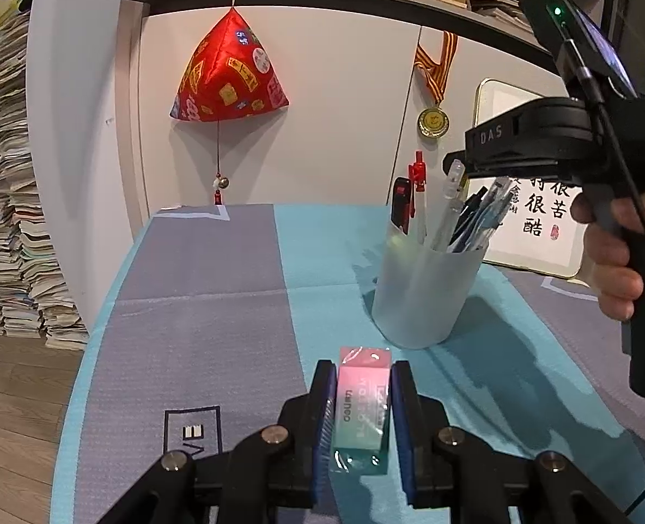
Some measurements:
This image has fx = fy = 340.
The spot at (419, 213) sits 20.4 centimetres from the camera.
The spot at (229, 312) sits 27.6 centimetres from the camera.
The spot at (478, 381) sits 22.9 centimetres from the camera.
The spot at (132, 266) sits 31.5 centimetres from the camera.
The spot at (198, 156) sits 59.8 centimetres from the camera.
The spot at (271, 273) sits 32.5 centimetres from the camera.
